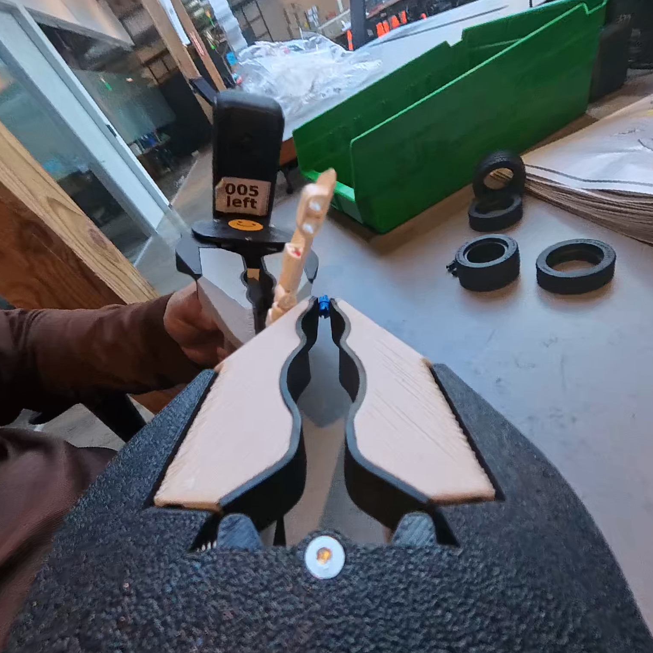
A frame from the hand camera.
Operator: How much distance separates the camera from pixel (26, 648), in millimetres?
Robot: 44 millimetres.
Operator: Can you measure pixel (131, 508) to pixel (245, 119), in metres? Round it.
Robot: 0.23 metres.
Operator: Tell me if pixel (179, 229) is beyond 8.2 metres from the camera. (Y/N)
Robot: N.
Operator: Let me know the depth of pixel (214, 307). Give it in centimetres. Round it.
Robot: 18 centimetres.
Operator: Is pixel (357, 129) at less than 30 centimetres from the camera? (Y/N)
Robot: N.
